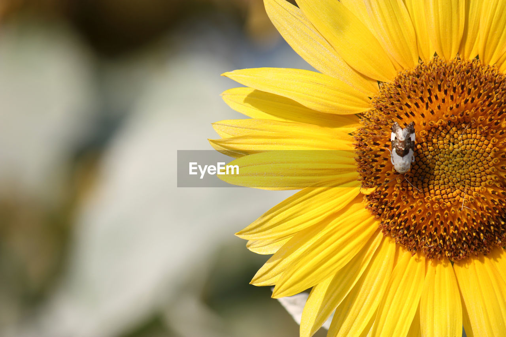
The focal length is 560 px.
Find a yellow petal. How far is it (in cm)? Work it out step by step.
Pixel: (279, 136)
Edge pixels: (209, 140), (353, 140)
Size in the image = 353 − 209 = 144 px
Actual size ≈ 5.2 cm
Distance from the camera = focal length × actual size / size in the image = 560 × 5.2 / 144 = 20.2 cm
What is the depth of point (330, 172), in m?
0.201
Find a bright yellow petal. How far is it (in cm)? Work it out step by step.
Pixel: (305, 88)
Edge pixels: (223, 74), (370, 104)
Size in the image = √((370 − 223)² + (104 − 74)²) = 150 px
Actual size ≈ 5.4 cm
Distance from the camera = focal length × actual size / size in the image = 560 × 5.4 / 150 = 20.2 cm
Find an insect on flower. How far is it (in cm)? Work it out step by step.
Pixel: (403, 147)
Edge pixels: (398, 123), (401, 172)
Size in the image = √((401 − 398)² + (172 − 123)²) = 49 px
Actual size ≈ 1.6 cm
Distance from the camera = focal length × actual size / size in the image = 560 × 1.6 / 49 = 18.3 cm
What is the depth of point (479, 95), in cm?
19.0
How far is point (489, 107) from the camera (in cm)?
19.0
